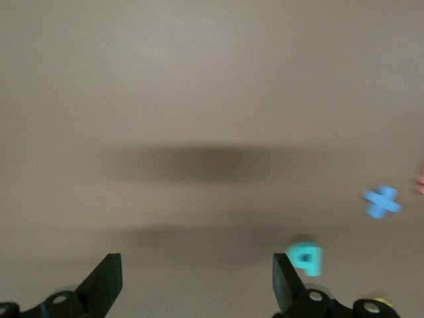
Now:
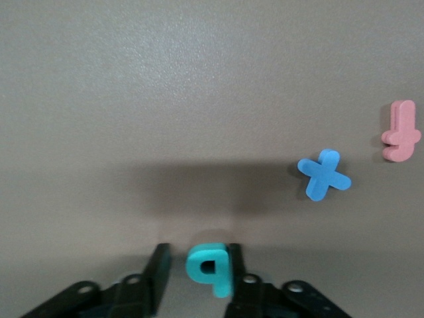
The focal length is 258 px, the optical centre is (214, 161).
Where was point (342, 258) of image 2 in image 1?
[383, 253]
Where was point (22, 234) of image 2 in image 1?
[177, 234]
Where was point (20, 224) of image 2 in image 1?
[177, 227]
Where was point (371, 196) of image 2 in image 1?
[406, 214]
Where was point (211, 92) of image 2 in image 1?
[316, 145]
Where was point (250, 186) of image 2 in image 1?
[332, 206]
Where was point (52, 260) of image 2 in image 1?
[195, 252]
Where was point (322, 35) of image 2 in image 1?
[390, 113]
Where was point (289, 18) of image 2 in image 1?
[371, 101]
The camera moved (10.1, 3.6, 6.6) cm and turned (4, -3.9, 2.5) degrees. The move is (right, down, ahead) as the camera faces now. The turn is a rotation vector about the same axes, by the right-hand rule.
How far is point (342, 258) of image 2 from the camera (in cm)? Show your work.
Match in image 1: (383, 253)
Lens distortion: small
Without the rotation = (383, 253) rotated by (-4, 3.9, -2.5) degrees = (419, 271)
Shift in x = 419 - 342 = 77 px
Pixels from centre = 419 - 214 = 205 px
Depth = (focal length · move right - pixels from centre · move ahead) / shift = (258 · 10.1 - 205 · 6.6) / 77 = (2605.8 - 1353) / 77 = 1252.8 / 77 = 16.3 cm
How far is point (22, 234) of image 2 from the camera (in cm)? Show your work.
Match in image 1: (177, 234)
Lens distortion: small
Without the rotation = (177, 234) rotated by (-4, 3.9, -2.5) degrees = (198, 254)
Shift in x = 198 - 22 = 176 px
Pixels from centre = 198 - 214 = -16 px
Depth = (focal length · move right - pixels from centre · move ahead) / shift = (258 · 10.1 - (-16) · 6.6) / 176 = (2605.8 - (-105.6)) / 176 = 2711.4 / 176 = 15.4 cm
